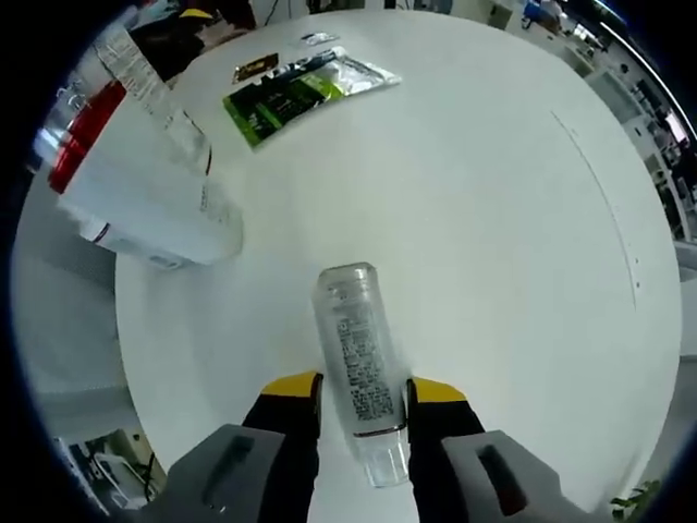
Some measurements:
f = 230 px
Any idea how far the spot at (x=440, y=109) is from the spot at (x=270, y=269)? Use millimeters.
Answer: Approx. 197mm.
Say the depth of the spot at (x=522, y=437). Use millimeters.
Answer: Approx. 110mm.
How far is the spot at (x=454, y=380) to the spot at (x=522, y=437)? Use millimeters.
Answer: Approx. 91mm.
